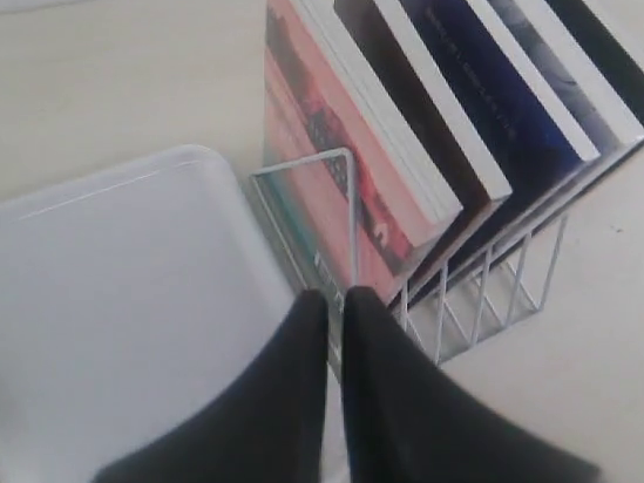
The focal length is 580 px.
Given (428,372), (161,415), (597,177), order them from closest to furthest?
(428,372)
(597,177)
(161,415)

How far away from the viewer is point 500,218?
30.9 centimetres

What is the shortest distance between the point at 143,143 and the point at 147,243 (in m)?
0.09

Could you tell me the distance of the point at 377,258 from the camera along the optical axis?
280 millimetres

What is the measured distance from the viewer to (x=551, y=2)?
11.94 inches

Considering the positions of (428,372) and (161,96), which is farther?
(161,96)

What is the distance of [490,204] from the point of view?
23.5 centimetres

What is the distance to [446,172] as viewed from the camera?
0.820 ft

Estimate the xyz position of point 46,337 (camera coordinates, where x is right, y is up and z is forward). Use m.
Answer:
(-0.175, -0.060, 0.380)

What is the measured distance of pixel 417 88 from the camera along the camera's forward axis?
0.834 feet

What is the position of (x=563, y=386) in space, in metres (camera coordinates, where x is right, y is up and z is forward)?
(0.172, -0.102, 0.417)

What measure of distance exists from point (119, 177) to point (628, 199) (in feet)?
1.36

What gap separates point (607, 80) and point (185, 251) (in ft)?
0.94

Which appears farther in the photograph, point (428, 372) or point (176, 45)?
point (176, 45)

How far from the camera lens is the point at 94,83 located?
468mm

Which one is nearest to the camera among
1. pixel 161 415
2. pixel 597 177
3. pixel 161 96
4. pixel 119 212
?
pixel 597 177

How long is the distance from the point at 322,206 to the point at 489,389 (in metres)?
0.18

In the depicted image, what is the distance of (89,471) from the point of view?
0.35m

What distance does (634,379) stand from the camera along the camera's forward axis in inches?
16.79

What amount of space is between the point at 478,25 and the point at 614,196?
0.916 feet

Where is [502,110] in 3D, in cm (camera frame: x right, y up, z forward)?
(9.0, 6.5, 28.2)

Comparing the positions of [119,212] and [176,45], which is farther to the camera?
[176,45]

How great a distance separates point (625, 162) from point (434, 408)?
253 millimetres
